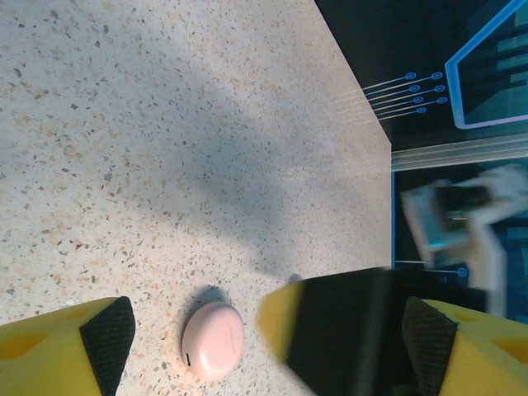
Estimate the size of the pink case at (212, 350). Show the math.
Physical size ~ 4.9 cm
Endpoints: (212, 302), (212, 380)
Apparent size = 380 - 302 = 78 px
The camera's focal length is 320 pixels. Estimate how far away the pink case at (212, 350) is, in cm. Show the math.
Depth = focal length * physical size / apparent size = 320 * 4.9 / 78 = 20.1 cm
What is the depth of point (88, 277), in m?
0.16
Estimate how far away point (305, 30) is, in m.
0.41
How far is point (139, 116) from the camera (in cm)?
19.5
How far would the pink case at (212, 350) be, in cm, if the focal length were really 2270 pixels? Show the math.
Depth = focal length * physical size / apparent size = 2270 * 4.9 / 78 = 142.6 cm
